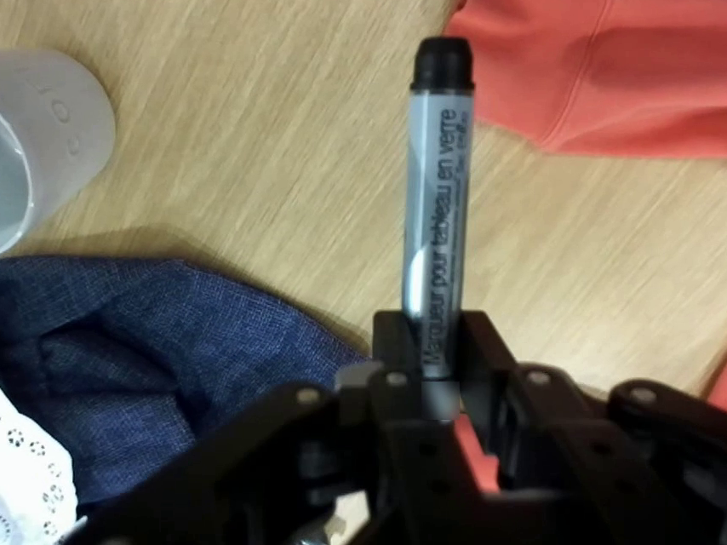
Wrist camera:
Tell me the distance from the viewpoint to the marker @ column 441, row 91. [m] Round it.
About 0.15 metres from the camera.

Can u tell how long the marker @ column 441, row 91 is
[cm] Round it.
8 centimetres end to end.

